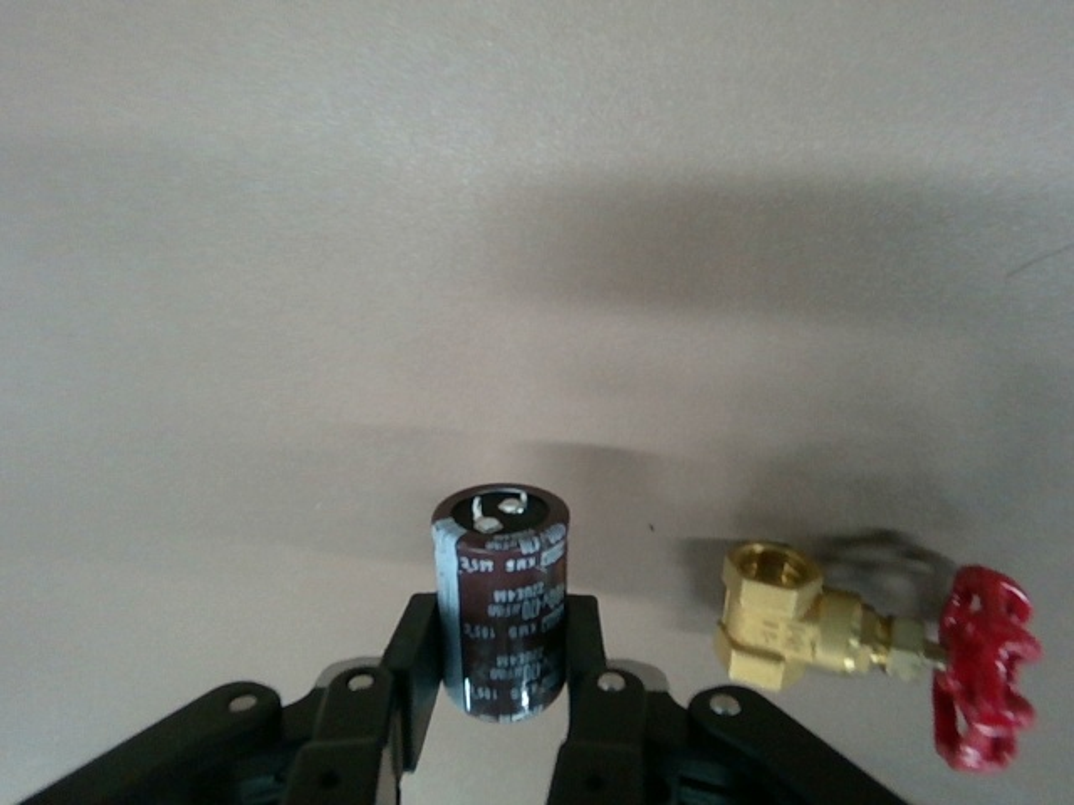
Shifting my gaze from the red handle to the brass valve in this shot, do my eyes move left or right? left
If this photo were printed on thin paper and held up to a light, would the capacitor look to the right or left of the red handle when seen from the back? right
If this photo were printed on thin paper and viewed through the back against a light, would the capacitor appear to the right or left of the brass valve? right
